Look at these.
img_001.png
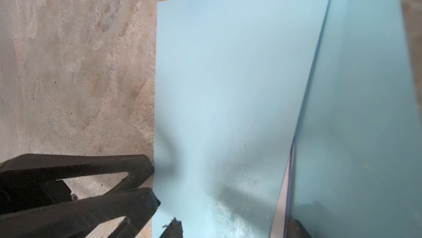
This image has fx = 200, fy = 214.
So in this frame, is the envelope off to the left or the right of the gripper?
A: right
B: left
A
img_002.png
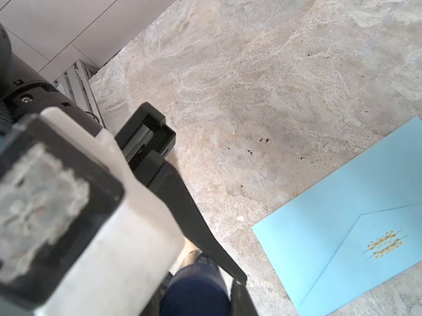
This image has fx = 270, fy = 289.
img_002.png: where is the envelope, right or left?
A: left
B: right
B
